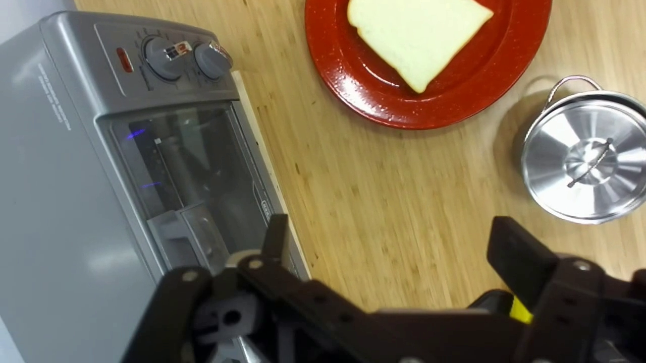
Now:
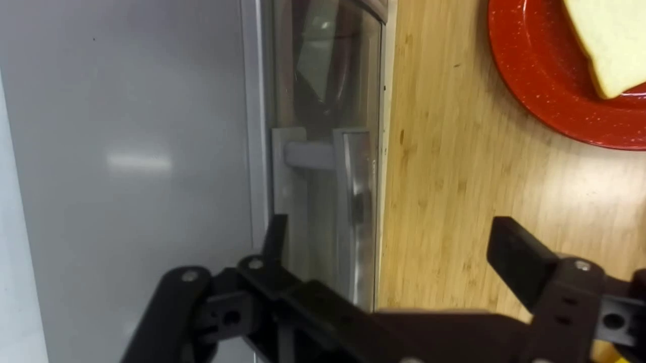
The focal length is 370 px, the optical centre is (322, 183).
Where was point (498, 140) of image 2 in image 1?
[365, 146]
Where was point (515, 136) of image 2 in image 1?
[375, 139]
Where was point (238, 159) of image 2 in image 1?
[133, 247]
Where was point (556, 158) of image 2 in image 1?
[411, 145]
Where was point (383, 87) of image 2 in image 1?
[254, 144]
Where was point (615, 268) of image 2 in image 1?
[487, 211]
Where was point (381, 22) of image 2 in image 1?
[231, 101]
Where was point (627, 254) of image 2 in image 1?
[490, 197]
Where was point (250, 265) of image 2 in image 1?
on the gripper
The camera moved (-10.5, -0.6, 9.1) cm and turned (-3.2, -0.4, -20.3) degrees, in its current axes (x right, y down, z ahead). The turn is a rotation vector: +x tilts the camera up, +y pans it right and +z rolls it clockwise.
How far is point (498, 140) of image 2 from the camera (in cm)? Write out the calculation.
In image 1: (365, 146)
Lens distortion: small
Corrected for the turn = (365, 146) rotated by (3.2, 0.4, 20.3) degrees = (382, 143)
Shift in x = 382 - 498 = -116 px
Pixels from centre = 382 - 322 = 60 px
Depth = (focal length · move right - pixels from centre · move ahead) / shift = (370 · (-10.5) - 60 · 9.1) / (-116) = (-3885 - 546) / (-116) = -4431 / (-116) = 38.2 cm
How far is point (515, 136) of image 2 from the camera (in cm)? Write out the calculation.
In image 1: (375, 139)
Lens distortion: small
Corrected for the turn = (375, 139) rotated by (3.2, 0.4, 20.3) degrees = (394, 140)
Shift in x = 394 - 515 = -121 px
Pixels from centre = 394 - 322 = 72 px
Depth = (focal length · move right - pixels from centre · move ahead) / shift = (370 · (-10.5) - 72 · 9.1) / (-121) = (-3885 - 655.2) / (-121) = -4540.2 / (-121) = 37.5 cm
